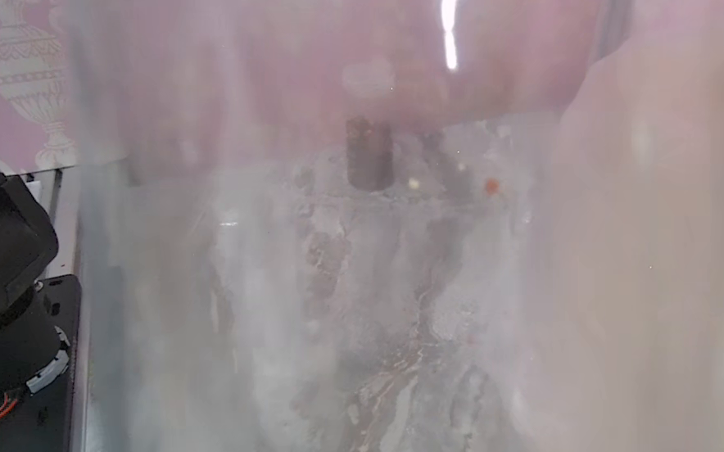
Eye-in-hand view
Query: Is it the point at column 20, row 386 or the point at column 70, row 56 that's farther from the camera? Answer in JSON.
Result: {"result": "point at column 70, row 56"}
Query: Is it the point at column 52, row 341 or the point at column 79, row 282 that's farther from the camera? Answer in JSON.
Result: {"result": "point at column 79, row 282"}
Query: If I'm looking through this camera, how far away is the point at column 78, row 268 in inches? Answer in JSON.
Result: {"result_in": 21.6}
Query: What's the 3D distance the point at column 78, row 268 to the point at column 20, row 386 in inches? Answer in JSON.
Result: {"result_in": 6.1}
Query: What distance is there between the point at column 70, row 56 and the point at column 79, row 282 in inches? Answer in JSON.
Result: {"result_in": 9.7}
